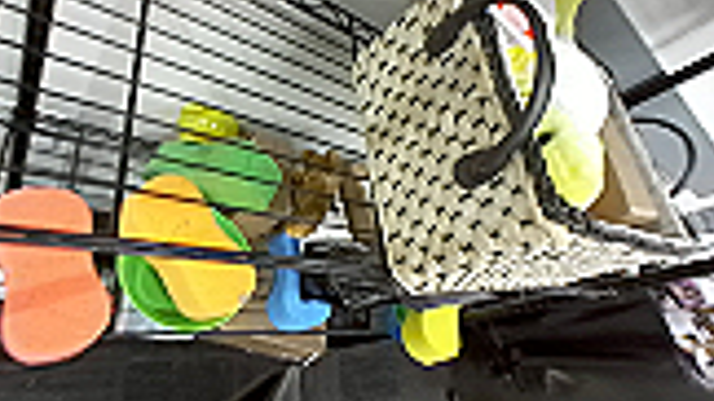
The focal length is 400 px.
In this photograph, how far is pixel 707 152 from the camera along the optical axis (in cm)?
99.8

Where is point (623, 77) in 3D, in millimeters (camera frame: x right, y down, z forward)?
(485, -224, 734)

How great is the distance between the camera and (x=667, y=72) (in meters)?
0.785

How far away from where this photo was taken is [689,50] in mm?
743

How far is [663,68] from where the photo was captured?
2.544 ft

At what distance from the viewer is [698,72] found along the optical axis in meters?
0.692

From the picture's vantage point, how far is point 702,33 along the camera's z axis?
2.329ft

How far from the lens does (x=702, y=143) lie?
0.955 m

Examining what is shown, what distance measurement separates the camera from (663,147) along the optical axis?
95.4cm

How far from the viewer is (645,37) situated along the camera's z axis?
27.94 inches

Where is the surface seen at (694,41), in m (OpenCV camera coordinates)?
(0.601, -0.283, 0.724)
